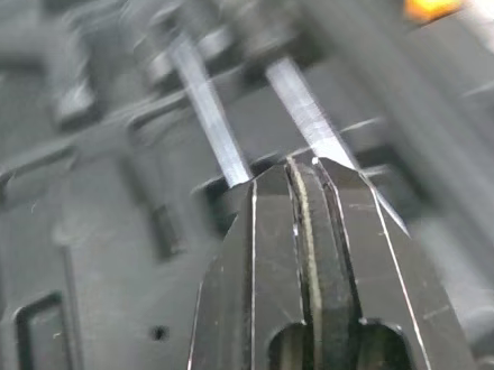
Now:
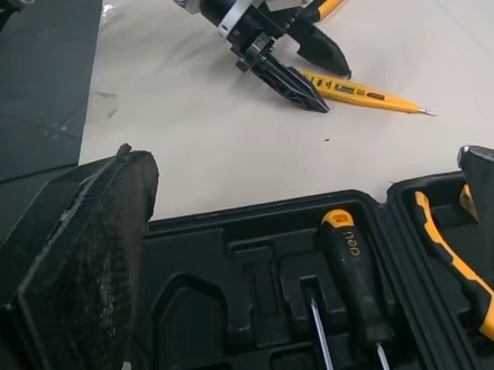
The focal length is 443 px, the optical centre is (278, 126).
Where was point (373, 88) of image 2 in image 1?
out of view
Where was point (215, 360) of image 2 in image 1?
[50, 146]
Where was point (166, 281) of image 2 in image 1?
out of view
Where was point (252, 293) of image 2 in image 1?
[91, 53]
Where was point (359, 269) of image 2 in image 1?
out of view
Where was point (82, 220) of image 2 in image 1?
on the gripper
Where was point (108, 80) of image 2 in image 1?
out of view
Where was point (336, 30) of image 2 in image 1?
out of view
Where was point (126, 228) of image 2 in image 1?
on the gripper
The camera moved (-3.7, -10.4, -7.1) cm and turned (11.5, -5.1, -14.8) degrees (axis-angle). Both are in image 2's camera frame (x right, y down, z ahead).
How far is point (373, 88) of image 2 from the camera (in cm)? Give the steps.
Match in image 1: out of view, so can't triangulate
Depth by eye ≈ 40.2 cm
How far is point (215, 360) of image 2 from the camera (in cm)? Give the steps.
Match in image 1: (50, 146)
Lens distortion: small
With the camera's turn undone = (50, 146) rotated by (-11.5, 5.1, 14.8) degrees = (85, 180)
Shift in y = 180 − 360 = -180 px
Pixels from centre = 180 − 126 = 54 px
Depth = (focal length × move down − pixels from centre × move ahead) ÷ shift = (443 × (-10.4) − 54 × (-7.1)) ÷ (-180) = (-4607.2 − (-383.4)) ÷ (-180) = -4223.8 ÷ (-180) = 23.5 cm
